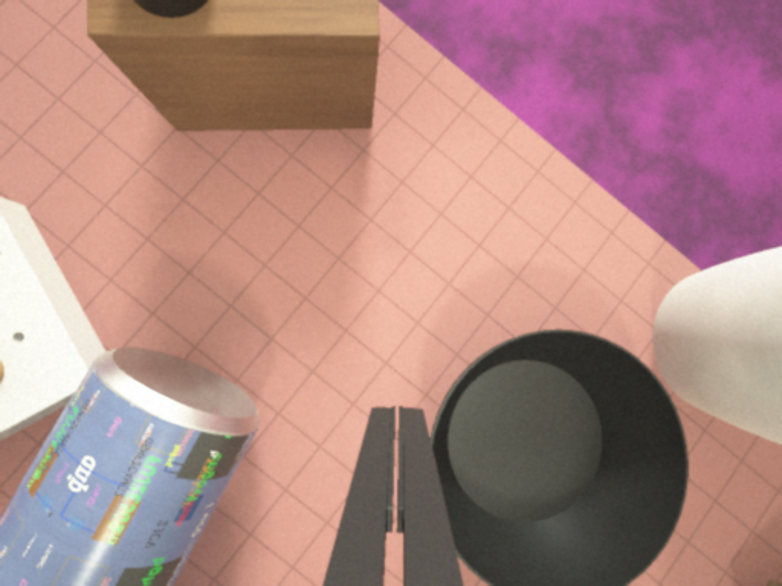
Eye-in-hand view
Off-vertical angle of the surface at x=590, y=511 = 30 degrees
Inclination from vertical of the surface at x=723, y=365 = 4 degrees
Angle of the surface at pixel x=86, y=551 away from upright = 79 degrees
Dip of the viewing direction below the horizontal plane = 84 degrees
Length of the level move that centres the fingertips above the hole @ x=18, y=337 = 16cm
